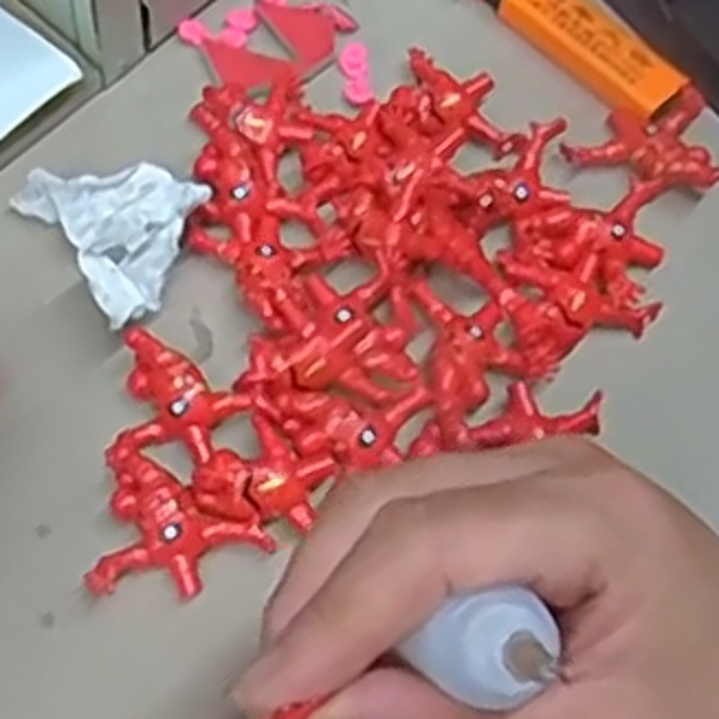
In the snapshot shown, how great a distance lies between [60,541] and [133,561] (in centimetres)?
2.4

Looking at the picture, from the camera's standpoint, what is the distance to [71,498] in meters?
0.342

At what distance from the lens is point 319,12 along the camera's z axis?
42.0 centimetres

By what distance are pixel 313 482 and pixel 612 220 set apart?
0.127 m

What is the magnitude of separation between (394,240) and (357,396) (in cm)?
4.8

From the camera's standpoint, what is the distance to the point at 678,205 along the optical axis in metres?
0.403

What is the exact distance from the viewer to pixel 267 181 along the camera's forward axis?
1.256ft

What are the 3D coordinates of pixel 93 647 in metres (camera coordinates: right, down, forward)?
(-0.072, 0.077, 0.329)

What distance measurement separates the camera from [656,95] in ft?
1.332

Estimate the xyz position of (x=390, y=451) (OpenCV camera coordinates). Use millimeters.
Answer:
(8, 25, 350)

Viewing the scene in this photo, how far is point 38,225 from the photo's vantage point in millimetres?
376

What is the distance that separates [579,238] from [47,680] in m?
0.200

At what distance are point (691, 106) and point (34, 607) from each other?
258mm

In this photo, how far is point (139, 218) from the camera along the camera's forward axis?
361 mm

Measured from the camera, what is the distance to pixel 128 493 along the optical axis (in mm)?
334

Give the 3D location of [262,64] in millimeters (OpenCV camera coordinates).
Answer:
(-33, -100, 406)

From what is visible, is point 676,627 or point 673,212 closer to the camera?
point 676,627

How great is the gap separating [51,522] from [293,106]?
0.512 ft

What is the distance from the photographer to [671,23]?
1.394 ft
